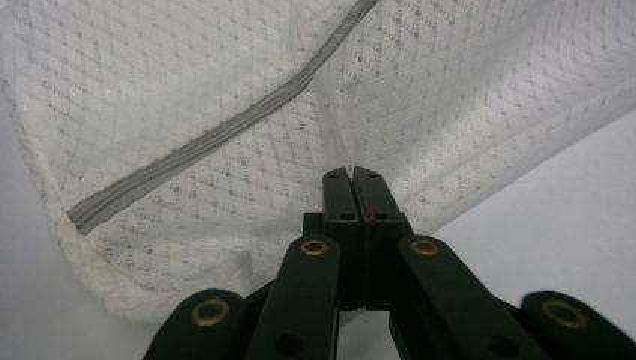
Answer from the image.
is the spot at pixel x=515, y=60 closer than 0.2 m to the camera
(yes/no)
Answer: Yes
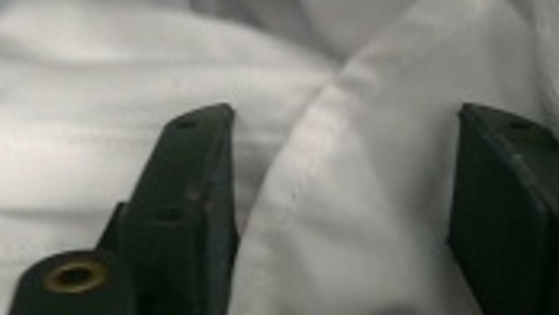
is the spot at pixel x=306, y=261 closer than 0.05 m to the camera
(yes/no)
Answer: No
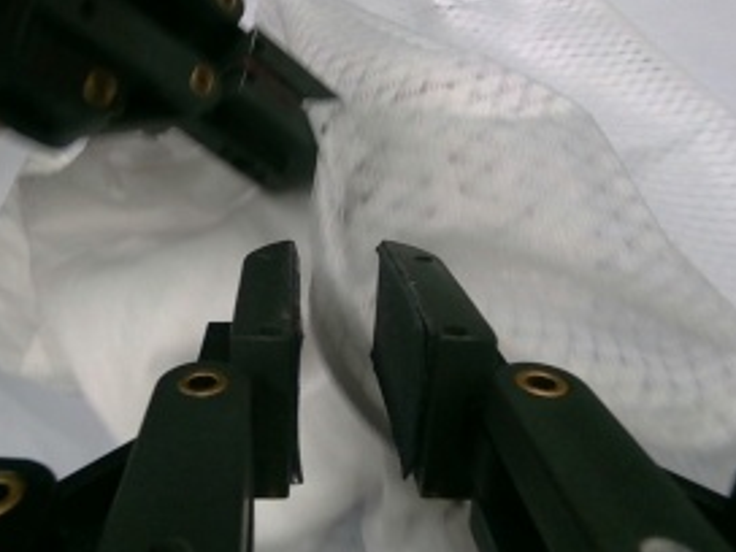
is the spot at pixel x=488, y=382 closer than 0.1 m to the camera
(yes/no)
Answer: Yes
